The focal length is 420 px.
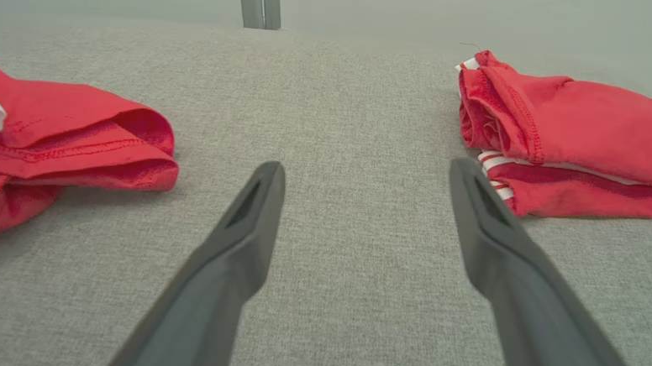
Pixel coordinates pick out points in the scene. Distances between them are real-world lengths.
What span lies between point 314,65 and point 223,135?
0.13 metres

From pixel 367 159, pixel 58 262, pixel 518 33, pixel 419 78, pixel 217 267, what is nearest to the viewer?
pixel 217 267

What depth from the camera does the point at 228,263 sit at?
0.261 feet

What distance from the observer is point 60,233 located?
8.95 inches

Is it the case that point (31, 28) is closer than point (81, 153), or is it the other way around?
point (81, 153)

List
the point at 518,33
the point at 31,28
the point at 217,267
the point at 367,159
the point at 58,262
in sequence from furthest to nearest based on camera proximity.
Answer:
the point at 518,33, the point at 31,28, the point at 367,159, the point at 58,262, the point at 217,267

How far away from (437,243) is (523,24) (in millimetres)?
658

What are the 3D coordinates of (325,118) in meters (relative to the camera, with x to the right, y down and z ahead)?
(0.000, -0.048, 0.308)

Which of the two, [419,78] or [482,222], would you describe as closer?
[482,222]

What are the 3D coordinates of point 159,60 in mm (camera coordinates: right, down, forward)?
(-147, -108, 368)

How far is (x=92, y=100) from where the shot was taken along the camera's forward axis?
242 millimetres

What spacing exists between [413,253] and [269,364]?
0.295 ft

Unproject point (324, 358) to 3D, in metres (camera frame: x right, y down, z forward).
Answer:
(0.000, 0.076, 0.189)

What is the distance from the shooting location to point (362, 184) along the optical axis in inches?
10.20

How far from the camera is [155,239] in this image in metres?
0.23

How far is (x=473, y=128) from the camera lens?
0.890 feet

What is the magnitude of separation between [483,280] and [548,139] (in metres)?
0.18

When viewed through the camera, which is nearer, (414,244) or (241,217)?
(241,217)

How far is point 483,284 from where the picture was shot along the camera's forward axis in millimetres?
84

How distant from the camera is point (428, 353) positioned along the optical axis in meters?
0.19

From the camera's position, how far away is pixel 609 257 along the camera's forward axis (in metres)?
0.23

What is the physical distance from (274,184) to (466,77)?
0.753ft

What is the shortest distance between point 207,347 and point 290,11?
2.560 ft
